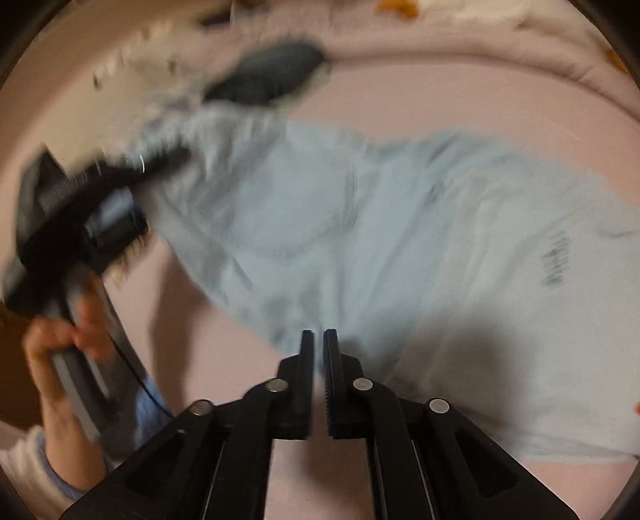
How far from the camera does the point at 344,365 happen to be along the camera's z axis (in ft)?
0.305

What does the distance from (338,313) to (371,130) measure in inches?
8.90

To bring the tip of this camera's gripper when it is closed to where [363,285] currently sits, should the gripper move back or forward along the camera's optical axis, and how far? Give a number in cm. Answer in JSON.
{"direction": "forward", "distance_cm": 3.7}

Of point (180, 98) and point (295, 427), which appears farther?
point (180, 98)

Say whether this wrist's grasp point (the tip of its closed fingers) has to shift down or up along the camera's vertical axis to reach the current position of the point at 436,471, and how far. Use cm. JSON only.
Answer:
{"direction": "down", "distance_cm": 1.7}

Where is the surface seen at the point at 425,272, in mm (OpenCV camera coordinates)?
(70, -1, 152)

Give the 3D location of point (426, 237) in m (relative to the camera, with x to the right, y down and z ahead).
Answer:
(0.076, -0.026, 0.163)

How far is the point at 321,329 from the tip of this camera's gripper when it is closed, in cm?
3.4

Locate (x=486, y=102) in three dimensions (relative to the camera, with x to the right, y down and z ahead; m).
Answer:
(0.227, -0.233, 0.213)

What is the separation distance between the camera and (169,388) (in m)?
0.192

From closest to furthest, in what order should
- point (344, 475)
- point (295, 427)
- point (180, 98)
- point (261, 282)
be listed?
point (295, 427)
point (344, 475)
point (261, 282)
point (180, 98)

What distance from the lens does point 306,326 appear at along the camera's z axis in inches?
6.68

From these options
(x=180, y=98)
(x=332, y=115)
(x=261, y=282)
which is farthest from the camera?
(x=180, y=98)

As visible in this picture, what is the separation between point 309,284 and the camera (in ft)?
0.598

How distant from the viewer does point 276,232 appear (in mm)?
213

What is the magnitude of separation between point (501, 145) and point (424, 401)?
23.0cm

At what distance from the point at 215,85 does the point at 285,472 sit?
1.975ft

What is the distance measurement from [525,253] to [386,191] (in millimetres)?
123

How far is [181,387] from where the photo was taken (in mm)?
187

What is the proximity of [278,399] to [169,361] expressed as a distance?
204 mm

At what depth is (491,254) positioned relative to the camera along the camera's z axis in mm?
137

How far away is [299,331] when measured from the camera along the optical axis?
17.0cm

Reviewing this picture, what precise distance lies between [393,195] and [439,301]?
0.322 ft

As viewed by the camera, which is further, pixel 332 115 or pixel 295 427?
pixel 332 115

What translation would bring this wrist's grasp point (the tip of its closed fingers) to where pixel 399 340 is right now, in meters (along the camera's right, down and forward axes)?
(0.048, 0.003, 0.010)

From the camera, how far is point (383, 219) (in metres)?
0.184

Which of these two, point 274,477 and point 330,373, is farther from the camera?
point 274,477
